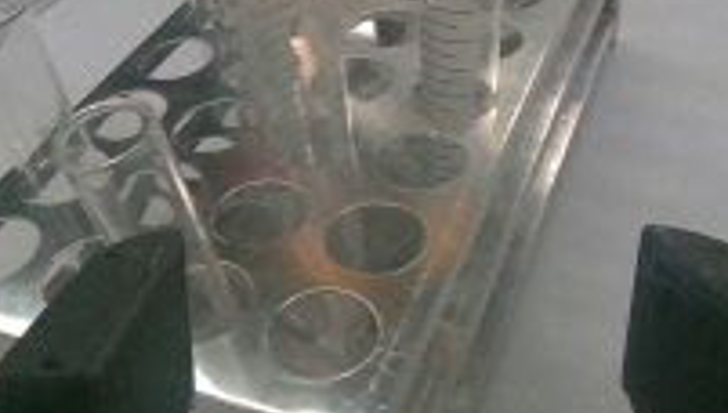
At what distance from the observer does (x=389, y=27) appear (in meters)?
0.201

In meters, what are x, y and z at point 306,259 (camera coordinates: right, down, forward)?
(-0.011, 0.010, 0.143)

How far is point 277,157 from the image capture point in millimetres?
166

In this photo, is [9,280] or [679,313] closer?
[679,313]

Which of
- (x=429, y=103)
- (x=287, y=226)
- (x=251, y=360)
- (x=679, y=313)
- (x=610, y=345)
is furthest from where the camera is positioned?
(x=610, y=345)

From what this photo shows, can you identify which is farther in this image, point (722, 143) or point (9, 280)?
point (722, 143)

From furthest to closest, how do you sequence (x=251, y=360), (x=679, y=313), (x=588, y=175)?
(x=588, y=175) → (x=251, y=360) → (x=679, y=313)

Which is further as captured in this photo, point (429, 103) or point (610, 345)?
point (610, 345)

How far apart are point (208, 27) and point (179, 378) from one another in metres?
0.136

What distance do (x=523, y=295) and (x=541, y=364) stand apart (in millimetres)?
25

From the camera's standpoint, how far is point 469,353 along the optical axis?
0.582ft

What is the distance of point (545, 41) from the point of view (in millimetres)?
190

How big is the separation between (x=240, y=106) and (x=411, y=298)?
0.070 meters

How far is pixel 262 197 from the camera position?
157mm

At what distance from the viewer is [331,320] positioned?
132 millimetres

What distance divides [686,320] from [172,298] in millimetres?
60

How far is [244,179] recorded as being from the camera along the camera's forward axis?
0.530 ft

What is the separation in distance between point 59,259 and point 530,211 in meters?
0.135

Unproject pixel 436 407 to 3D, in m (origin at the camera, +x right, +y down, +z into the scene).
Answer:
(0.014, 0.038, 0.147)

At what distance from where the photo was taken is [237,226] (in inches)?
5.95

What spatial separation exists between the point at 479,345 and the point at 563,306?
4.4cm

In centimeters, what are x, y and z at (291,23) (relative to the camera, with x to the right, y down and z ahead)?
(-1.3, -3.3, 14.8)

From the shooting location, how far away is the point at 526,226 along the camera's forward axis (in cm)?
22.6
